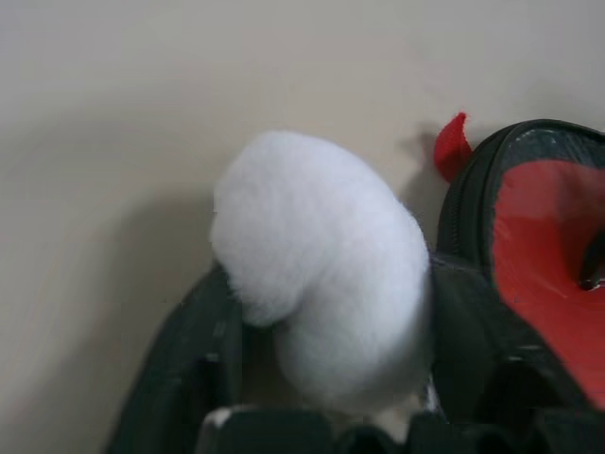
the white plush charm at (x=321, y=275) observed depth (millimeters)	74
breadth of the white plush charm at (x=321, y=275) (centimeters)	4.5
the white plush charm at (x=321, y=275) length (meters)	0.067
